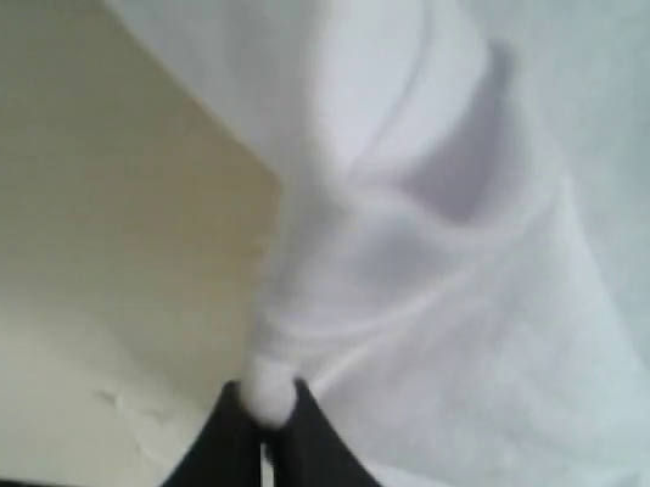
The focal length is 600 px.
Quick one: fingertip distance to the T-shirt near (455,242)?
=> 6.1 centimetres
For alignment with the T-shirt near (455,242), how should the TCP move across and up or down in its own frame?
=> 4.4 centimetres right, then 2.8 centimetres up
